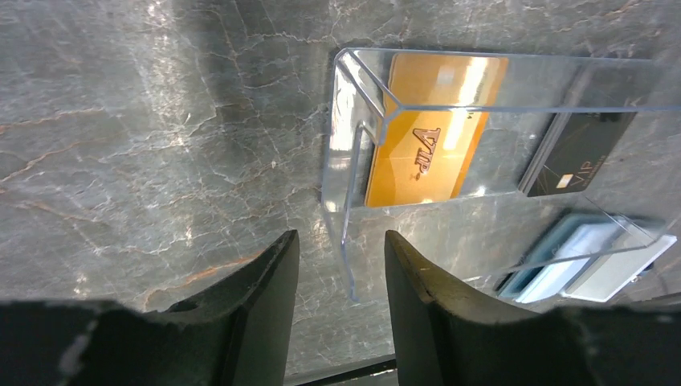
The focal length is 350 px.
If every pixel's x is replaced by image width minus x, does the black credit card near (592, 133) then sit to the right or left of the orange-gold card near (424, 156)? Answer: Left
If the orange-gold card near (424, 156) started tipping sideways toward the black credit card near (592, 133), which side of the orange-gold card near (424, 156), right or left as the camera sees it, would need a brace? Answer: Right
